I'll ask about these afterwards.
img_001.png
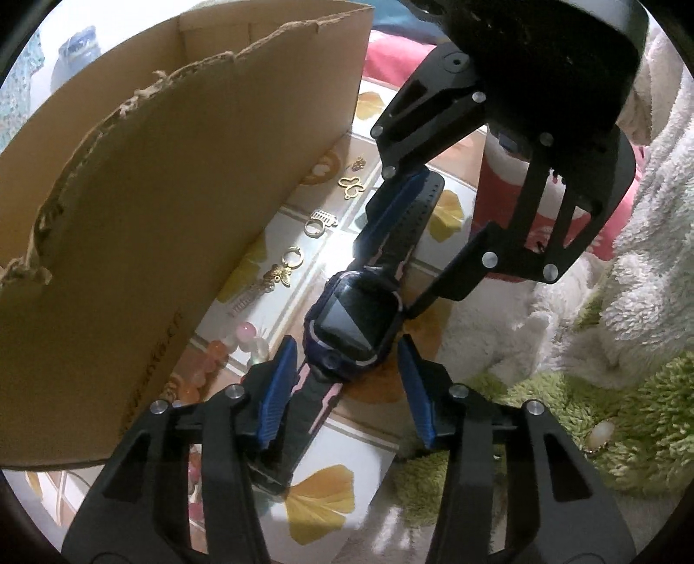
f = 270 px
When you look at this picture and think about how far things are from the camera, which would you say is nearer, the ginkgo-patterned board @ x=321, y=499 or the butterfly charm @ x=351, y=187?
ginkgo-patterned board
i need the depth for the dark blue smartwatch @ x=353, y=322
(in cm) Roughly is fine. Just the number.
12
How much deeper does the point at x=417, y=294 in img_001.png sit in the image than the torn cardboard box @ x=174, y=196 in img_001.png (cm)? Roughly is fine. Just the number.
7
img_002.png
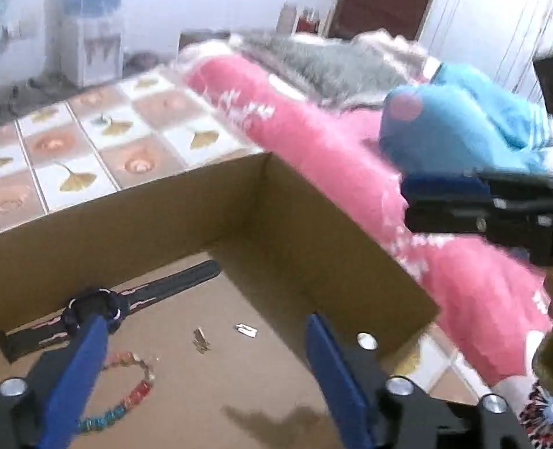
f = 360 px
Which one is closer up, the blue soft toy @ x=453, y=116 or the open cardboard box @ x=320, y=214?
open cardboard box
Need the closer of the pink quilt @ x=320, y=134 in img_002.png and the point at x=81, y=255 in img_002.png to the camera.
point at x=81, y=255 in img_002.png
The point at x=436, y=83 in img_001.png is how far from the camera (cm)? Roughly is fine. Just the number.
10
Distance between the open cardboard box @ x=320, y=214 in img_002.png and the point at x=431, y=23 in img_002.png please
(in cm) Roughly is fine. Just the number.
260
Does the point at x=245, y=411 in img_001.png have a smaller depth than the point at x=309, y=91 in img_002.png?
Yep.
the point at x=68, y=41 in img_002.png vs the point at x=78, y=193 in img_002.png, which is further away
point at x=68, y=41 in img_002.png
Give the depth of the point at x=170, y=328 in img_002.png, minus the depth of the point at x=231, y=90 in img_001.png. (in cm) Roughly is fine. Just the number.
22
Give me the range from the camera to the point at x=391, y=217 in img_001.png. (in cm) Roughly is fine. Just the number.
14
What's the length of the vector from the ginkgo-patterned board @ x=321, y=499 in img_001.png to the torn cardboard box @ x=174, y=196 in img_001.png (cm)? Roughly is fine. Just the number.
14
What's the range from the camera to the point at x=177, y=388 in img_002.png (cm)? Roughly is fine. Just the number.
26
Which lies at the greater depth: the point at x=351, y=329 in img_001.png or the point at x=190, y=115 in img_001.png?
point at x=351, y=329 in img_001.png
